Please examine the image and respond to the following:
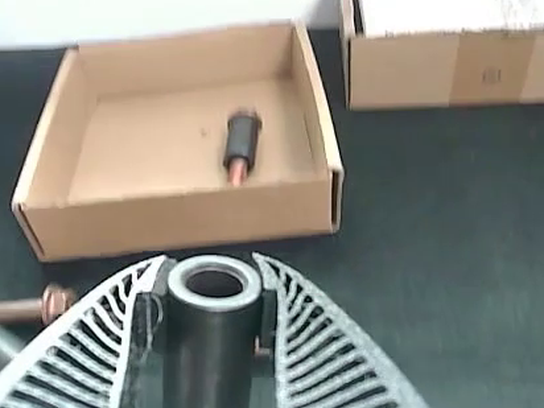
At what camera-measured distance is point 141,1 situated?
0.448m

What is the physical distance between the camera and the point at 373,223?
12.32 inches

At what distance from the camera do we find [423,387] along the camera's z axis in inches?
9.71

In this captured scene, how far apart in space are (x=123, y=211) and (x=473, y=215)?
0.573 feet

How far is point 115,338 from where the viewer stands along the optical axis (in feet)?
0.345

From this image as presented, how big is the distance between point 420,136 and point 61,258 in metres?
0.216

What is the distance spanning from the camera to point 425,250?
0.977 feet

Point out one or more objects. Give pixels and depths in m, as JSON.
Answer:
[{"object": "black sleeve", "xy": [207, 366], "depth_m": 0.121}]

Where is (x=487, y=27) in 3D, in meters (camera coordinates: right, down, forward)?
(0.130, -0.107, 0.371)

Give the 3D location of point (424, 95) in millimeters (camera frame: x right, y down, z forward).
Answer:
(92, -66, 371)

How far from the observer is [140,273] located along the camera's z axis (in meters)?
0.125

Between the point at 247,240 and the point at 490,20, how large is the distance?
0.209 meters

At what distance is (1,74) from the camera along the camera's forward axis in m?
0.449

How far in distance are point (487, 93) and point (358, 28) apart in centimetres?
9.2

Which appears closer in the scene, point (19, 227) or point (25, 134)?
point (19, 227)

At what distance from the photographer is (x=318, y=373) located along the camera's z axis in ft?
0.324

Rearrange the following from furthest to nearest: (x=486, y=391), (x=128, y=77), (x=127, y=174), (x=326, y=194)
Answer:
(x=128, y=77)
(x=127, y=174)
(x=326, y=194)
(x=486, y=391)
